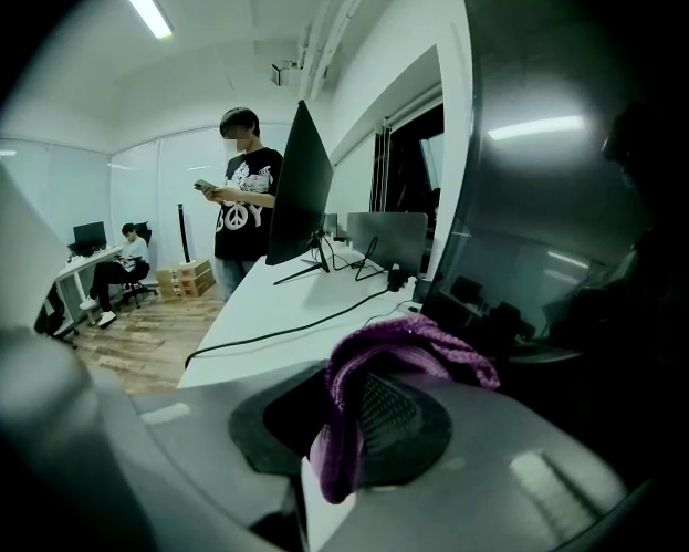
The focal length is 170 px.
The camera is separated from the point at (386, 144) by 107.9 centimetres.
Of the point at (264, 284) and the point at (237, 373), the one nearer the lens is the point at (237, 373).
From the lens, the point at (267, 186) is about 83.4 centimetres away.
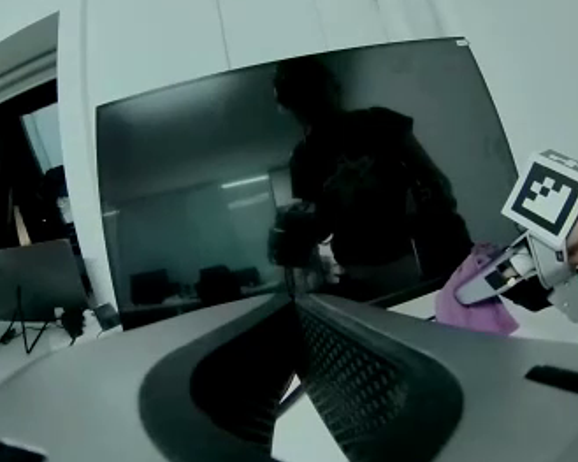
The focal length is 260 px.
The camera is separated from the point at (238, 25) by 63.9 centimetres.
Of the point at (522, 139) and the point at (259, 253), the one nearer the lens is the point at (259, 253).
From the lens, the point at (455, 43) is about 32.1 centimetres away.
